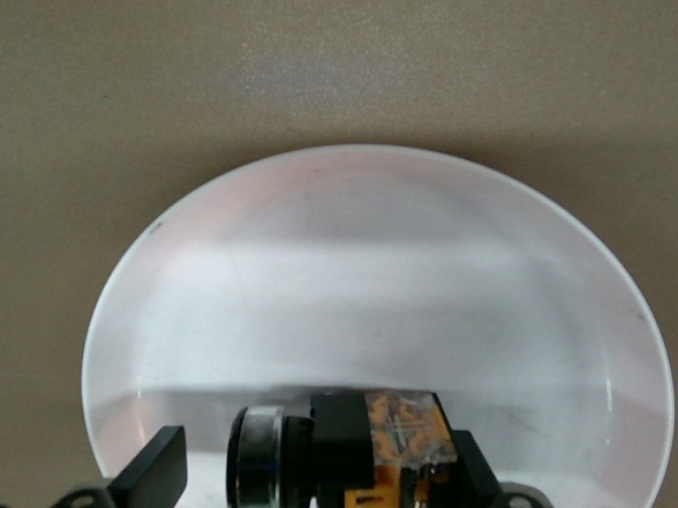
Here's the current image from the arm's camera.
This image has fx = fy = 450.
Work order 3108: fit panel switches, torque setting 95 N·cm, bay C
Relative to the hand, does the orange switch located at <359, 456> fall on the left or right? right
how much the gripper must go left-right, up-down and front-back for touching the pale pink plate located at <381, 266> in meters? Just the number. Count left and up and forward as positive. [-0.021, 0.066, -0.014]
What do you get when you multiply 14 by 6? 84
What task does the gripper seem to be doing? It seems to be picking up a part from a dish or placing it there.
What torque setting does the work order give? 95 N·cm
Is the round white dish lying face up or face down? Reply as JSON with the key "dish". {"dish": "face up"}
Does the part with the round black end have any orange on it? Yes, it does.
